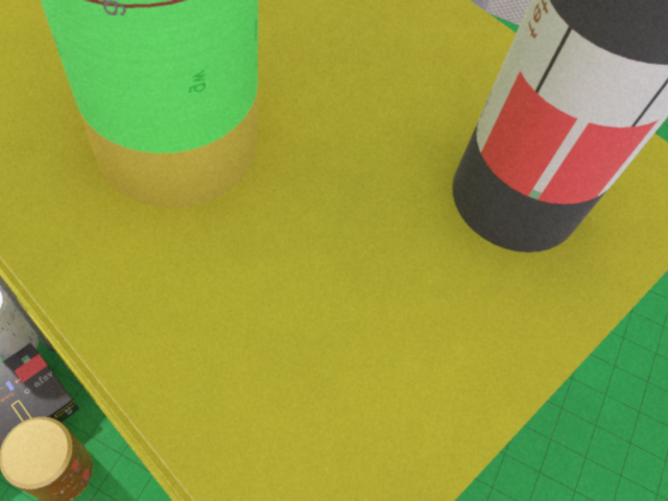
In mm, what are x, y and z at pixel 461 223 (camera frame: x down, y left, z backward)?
(-12, -58, -307)

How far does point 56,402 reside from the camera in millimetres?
781

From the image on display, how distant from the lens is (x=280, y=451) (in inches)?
9.84

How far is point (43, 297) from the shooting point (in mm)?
269

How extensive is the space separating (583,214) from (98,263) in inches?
8.02

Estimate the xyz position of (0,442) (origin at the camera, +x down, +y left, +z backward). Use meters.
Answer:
(0.219, 0.382, -0.753)

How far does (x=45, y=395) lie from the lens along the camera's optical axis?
0.784m

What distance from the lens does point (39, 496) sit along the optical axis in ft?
2.339

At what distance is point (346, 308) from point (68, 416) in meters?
0.651

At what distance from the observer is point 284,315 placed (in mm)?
276

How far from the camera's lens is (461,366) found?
0.898 feet

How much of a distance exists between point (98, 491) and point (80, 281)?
0.595 metres

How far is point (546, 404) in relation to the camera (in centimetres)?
88.6

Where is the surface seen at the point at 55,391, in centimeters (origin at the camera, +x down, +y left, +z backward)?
(16.8, 33.1, -78.7)

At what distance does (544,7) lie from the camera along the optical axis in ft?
0.707

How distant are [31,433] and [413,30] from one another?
0.581m

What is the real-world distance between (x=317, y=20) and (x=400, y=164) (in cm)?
10.1
